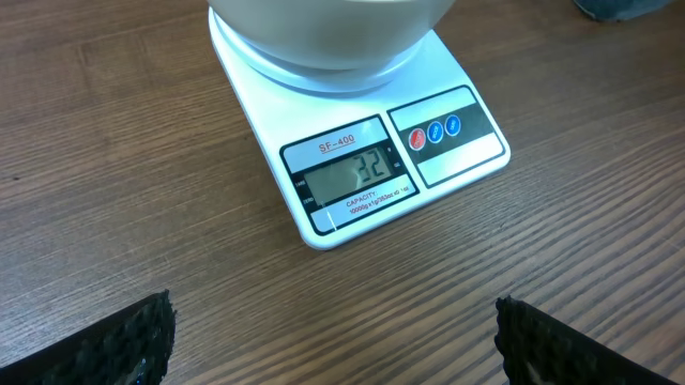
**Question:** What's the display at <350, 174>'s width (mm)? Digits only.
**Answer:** 19

